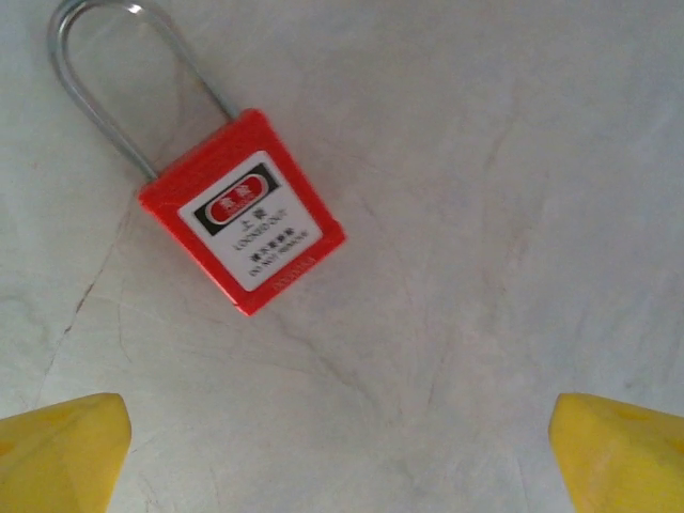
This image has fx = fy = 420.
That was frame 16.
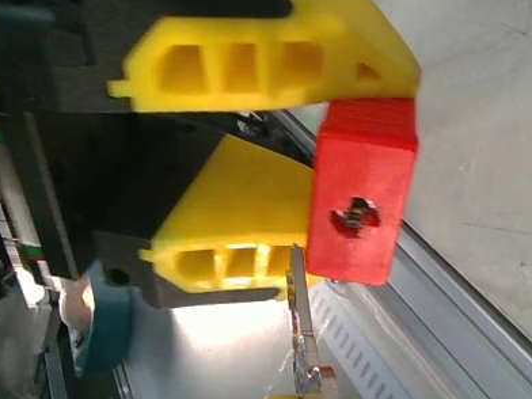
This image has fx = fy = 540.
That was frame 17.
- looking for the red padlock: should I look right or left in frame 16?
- left
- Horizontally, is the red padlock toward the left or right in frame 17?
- right
